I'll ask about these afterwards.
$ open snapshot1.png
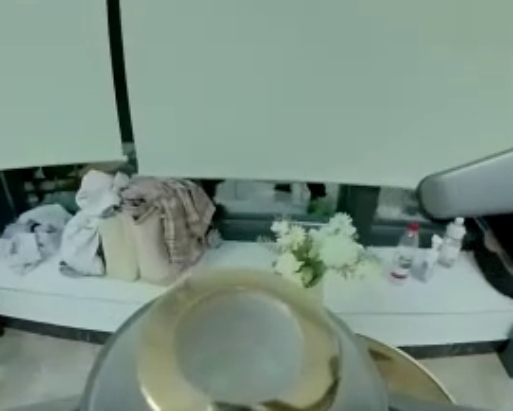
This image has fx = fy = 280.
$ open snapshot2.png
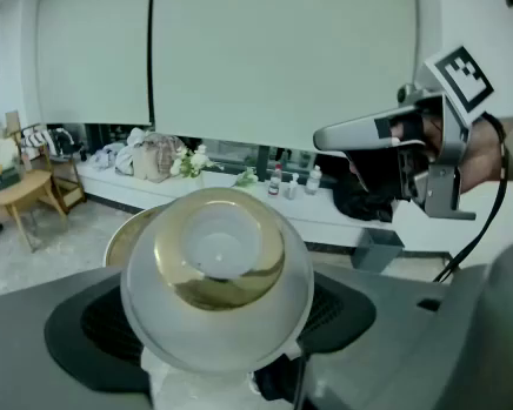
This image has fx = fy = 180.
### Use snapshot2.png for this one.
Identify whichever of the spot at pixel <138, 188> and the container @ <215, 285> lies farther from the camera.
the spot at pixel <138, 188>

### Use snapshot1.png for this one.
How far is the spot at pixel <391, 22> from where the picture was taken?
0.775 m

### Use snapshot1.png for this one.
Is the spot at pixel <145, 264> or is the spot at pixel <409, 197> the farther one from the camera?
the spot at pixel <409, 197>

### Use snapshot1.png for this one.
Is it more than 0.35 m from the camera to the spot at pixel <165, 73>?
yep

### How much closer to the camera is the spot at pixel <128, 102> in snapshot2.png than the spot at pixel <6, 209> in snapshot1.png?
0.190 m

